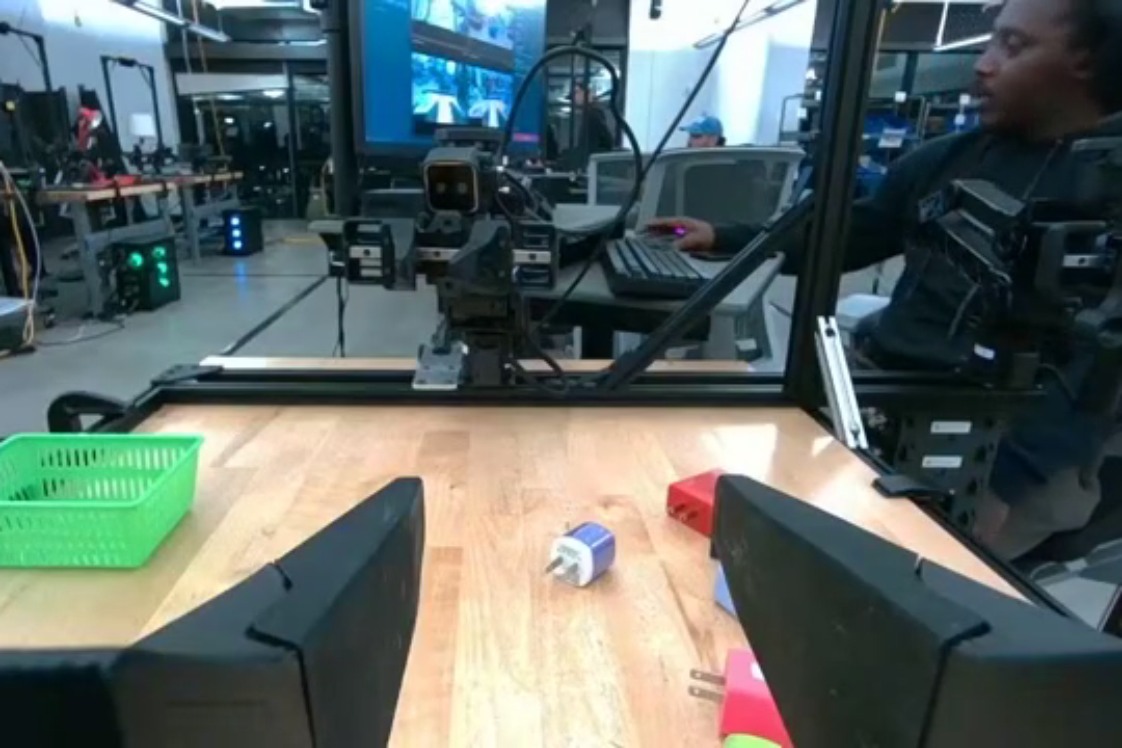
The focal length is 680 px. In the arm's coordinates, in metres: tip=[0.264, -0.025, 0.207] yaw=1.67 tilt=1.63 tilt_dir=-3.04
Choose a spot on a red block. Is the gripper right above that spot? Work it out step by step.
Red block: pixel (690, 501)
Going straight down, the gripper lands: below the picture
Error right in the picture: about 0.134 m
Error up in the picture: about 0.375 m
Picture right, in the arm's axes = (cos(yaw), sin(yaw)) = (cos(1.67), sin(1.67)) = (-0.099, 0.995)
Picture up, in the arm's axes = (-sin(yaw), cos(yaw)) = (-0.995, -0.099)
Move = error right * picture right + error up * picture up = 0.134 * (-0.099, 0.995) + 0.375 * (-0.995, -0.099) = (-0.386, 0.096) m
New position = tip + move = (0.264, -0.025) + (-0.386, 0.096) = (-0.122, 0.071) m
Length of the move = sqrt((-0.386)^2 + 0.096^2) = 0.398 m
Lined up (within 0.02 m)? 0.398 >= 0.02, so no
